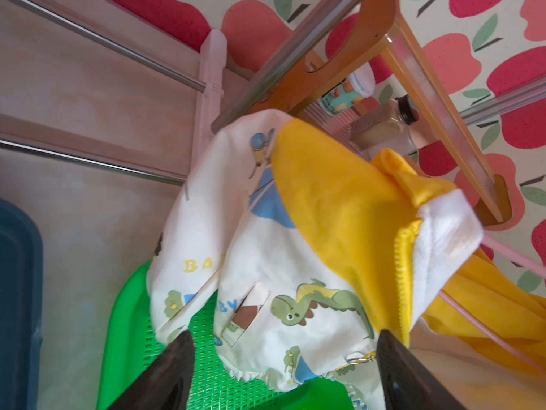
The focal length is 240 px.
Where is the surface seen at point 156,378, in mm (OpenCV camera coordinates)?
(-33, 47, 72)

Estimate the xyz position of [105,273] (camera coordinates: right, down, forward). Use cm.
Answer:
(-19.9, 7.6, 30.2)

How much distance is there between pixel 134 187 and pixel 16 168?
0.109 metres

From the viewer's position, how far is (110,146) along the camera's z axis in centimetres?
33.1

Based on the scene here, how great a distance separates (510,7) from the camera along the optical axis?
39.4cm

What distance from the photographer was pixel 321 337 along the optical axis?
0.662ft

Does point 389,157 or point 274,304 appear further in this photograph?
point 274,304

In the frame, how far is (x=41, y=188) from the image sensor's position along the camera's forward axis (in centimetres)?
28.4

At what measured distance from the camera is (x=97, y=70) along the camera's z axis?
1.118ft

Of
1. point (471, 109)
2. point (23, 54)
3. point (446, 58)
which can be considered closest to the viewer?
point (23, 54)

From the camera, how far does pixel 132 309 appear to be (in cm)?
23.6

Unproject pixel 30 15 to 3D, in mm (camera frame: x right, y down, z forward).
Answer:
(-291, -215, 309)

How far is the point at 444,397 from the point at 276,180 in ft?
0.431

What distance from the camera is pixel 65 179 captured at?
0.976 ft

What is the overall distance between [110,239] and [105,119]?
14.9 cm

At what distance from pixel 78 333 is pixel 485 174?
691mm

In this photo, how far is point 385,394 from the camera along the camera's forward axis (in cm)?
8.6

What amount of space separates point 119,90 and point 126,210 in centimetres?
16.0

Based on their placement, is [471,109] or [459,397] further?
[471,109]

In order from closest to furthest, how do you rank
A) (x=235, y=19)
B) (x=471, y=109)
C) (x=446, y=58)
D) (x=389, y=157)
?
1. (x=389, y=157)
2. (x=235, y=19)
3. (x=446, y=58)
4. (x=471, y=109)

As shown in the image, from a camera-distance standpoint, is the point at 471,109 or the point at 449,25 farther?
the point at 471,109

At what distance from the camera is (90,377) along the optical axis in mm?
276

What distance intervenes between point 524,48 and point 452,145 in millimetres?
370
